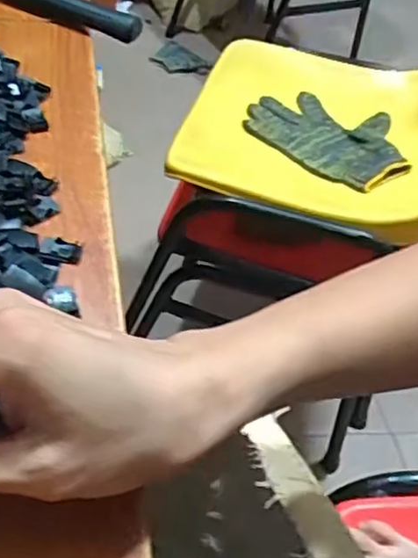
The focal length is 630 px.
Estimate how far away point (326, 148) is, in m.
0.757
